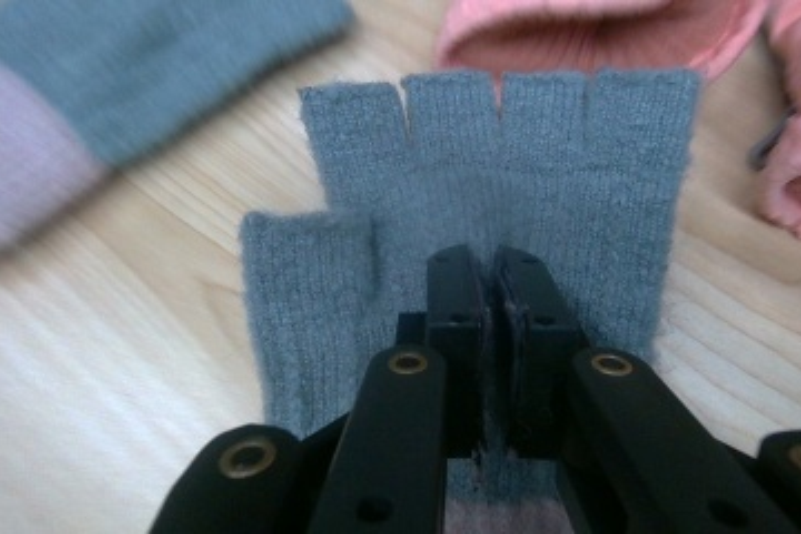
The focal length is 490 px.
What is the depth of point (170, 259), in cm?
15.4
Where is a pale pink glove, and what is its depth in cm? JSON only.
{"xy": [521, 36], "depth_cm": 15.1}
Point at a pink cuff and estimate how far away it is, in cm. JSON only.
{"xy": [30, 165], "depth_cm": 14.4}
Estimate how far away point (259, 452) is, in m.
0.060
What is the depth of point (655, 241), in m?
0.119
